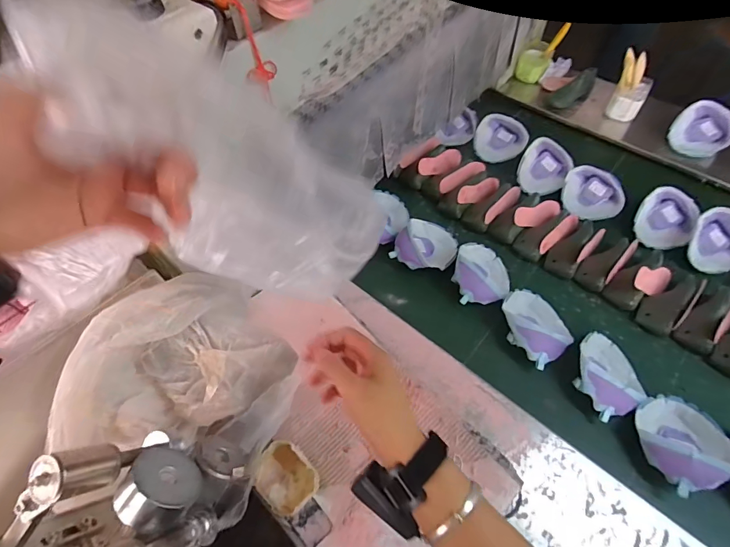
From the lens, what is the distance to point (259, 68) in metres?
0.517

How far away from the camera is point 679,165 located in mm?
1031

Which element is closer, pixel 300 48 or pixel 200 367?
pixel 200 367

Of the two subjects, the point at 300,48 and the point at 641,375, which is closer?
the point at 300,48

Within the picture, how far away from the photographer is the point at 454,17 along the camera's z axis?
78.4cm

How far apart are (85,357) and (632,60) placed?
1324mm

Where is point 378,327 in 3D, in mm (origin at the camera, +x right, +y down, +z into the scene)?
(27, 107, 786)

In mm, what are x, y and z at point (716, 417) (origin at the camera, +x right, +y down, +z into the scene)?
(608, 250, 681)

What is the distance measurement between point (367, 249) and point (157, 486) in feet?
0.987

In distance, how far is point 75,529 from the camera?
1.114 ft

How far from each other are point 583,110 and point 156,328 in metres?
1.283

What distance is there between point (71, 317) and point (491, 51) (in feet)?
3.496

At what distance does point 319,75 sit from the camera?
1.982 ft

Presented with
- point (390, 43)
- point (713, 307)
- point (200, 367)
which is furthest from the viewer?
point (713, 307)

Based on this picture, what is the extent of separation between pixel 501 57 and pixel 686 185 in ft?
1.894

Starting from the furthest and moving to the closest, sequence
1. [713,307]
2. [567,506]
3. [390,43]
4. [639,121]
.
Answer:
1. [639,121]
2. [713,307]
3. [390,43]
4. [567,506]

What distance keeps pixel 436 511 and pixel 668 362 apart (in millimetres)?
697

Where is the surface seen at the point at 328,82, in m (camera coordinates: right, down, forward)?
(-0.058, -0.303, 0.622)

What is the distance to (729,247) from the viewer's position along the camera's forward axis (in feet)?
2.811

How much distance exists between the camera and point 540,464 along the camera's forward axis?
2.111 ft

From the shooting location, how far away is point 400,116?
2.792 ft

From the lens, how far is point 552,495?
0.617 meters

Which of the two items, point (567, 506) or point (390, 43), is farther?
point (390, 43)
